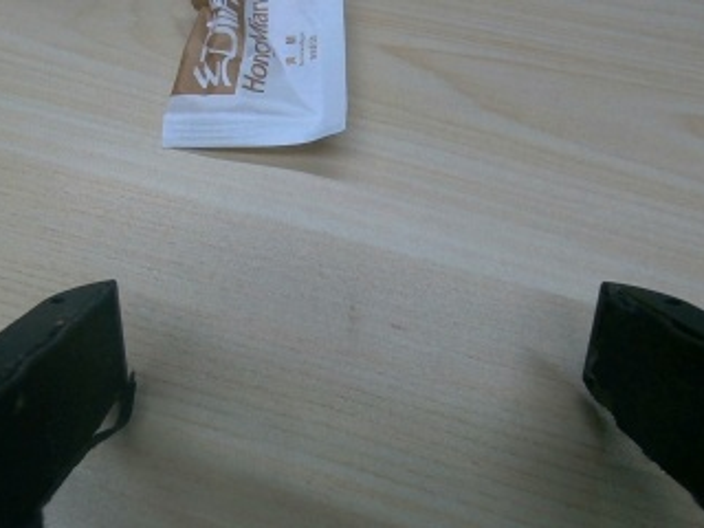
### Checking: how far is point 522,456 from my camera right now?
102mm

### Checking: how far is point 691,168 from my camera right now?
137mm

### Checking: how far is point 141,100 from my camera right now?
134mm

### Checking: how far is point 388,137 from my camera right now?
134mm

### Checking: how far is point 251,410 from my camera right now?
100mm

### Checking: how far is point 520,190 from my camera right now?
129mm

### How far into the scene is point 69,482, counting from the camera?
89mm

